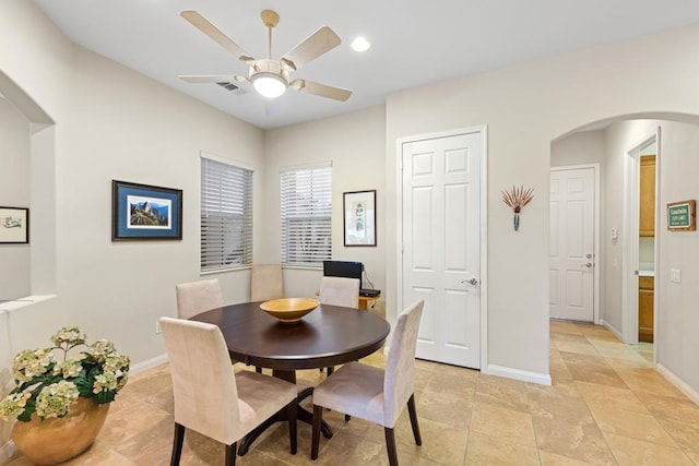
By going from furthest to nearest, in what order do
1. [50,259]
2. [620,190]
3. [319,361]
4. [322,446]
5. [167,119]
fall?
1. [620,190]
2. [167,119]
3. [50,259]
4. [322,446]
5. [319,361]

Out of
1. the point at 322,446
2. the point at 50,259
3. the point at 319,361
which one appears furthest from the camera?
the point at 50,259

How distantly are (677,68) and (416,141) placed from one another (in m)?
2.09

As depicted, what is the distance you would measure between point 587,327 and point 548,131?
10.7 feet

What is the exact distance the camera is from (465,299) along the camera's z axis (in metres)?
3.14

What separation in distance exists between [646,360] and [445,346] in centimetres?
216

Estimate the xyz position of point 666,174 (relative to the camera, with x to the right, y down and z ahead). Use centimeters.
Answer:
(304, -56, 295)

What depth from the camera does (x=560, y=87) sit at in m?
2.78

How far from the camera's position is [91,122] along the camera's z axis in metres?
2.73

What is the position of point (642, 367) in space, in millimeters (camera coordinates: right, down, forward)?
(2973, 1362, 3125)

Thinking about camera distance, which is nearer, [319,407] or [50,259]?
[319,407]

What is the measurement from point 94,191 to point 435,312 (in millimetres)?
3456

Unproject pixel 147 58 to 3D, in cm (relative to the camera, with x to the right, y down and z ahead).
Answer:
(-185, -160, 283)

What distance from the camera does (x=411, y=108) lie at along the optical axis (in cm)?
340

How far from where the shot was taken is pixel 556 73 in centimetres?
279

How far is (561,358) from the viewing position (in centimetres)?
338

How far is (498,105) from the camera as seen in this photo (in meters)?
3.01

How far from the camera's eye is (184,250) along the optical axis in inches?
140

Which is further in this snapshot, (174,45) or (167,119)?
(167,119)

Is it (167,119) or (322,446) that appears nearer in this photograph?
(322,446)

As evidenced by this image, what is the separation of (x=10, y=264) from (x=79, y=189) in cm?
110

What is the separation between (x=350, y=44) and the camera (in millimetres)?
2615

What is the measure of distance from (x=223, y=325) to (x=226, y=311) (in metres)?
0.42
